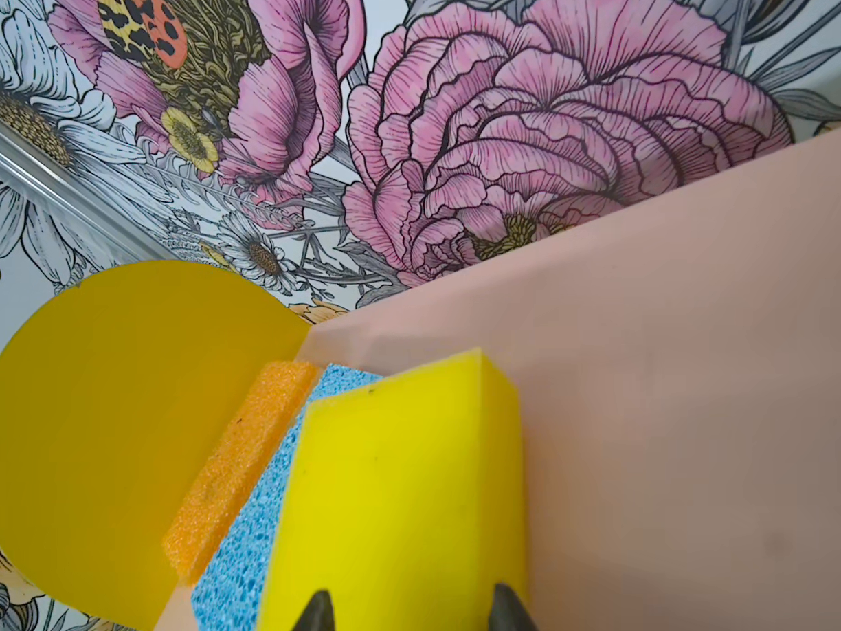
Keeping the bright yellow sponge at (402,515) where it is, which way must the printed butterfly at (141,25) be moved to reach it, right or left? -> right
Which horizontal direction does the bright yellow sponge at (402,515) take toward the blue sponge at (228,592) in this image, right or left? -> left
Seen from the camera, does the bright yellow sponge at (402,515) appear closer or farther than the printed butterfly at (141,25)? -> closer
To reach where the blue sponge at (228,592) sits, must the printed butterfly at (141,25) move closer to the camera or farther from the camera? -> closer
Looking at the frame, which way is the printed butterfly at (141,25) from the blue sponge at (228,592), up or down? -> up
Judging by the image, which way, down or up, should the bright yellow sponge at (402,515) go to reach the printed butterfly at (141,25)? -> up
